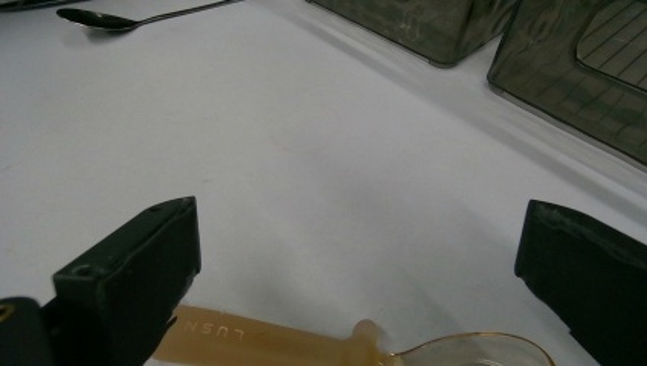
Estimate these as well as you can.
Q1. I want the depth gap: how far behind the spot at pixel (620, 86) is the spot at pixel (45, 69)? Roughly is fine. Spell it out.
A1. ten centimetres

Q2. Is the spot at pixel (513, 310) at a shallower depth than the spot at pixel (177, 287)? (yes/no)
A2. no

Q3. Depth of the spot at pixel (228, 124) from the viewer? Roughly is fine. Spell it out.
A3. nineteen centimetres

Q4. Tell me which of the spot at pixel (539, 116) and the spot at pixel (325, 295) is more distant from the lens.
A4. the spot at pixel (539, 116)

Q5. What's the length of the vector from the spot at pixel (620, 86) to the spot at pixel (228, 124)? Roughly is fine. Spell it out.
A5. nineteen centimetres

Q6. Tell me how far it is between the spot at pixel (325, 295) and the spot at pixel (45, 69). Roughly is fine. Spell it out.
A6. twenty-six centimetres

